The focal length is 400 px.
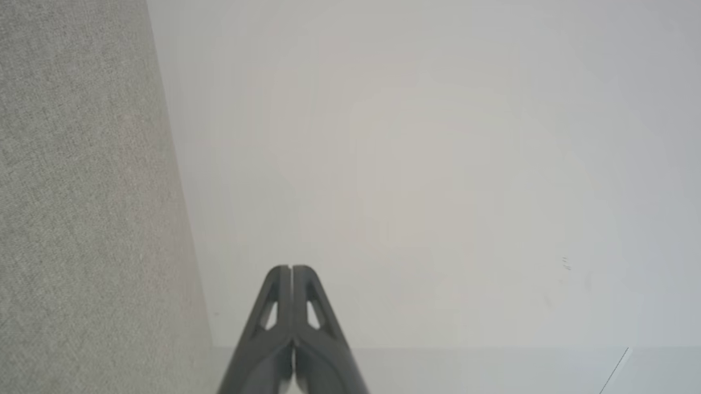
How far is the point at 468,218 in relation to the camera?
642 mm

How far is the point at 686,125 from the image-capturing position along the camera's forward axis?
0.582 metres

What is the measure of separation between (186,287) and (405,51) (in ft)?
1.304

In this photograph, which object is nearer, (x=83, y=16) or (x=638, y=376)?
(x=83, y=16)

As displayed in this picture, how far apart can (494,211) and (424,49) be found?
0.269 metres

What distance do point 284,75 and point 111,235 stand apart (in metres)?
0.355

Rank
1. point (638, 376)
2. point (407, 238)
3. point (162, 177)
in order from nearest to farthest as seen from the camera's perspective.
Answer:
point (162, 177), point (407, 238), point (638, 376)

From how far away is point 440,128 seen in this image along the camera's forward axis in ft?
1.888

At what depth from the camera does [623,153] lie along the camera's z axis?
0.600 meters

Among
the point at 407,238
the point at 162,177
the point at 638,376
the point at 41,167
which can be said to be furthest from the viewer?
the point at 638,376

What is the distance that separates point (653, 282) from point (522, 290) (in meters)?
0.210

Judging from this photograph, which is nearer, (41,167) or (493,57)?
(41,167)

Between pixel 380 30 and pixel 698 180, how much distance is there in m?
0.513

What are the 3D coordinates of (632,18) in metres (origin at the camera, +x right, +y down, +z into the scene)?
(0.338, -0.215, 0.515)

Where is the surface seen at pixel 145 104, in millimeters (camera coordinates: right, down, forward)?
(-168, -76, 306)

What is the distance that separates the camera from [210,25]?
50.0 centimetres

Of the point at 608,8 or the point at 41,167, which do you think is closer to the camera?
the point at 41,167

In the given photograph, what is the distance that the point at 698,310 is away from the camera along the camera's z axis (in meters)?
0.737

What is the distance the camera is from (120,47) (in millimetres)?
266

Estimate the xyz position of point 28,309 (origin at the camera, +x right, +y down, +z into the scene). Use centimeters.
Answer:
(-15.2, 5.3, 16.5)

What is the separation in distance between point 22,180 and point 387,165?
18.89 inches

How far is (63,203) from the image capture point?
19.3cm

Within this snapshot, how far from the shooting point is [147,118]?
0.312 meters
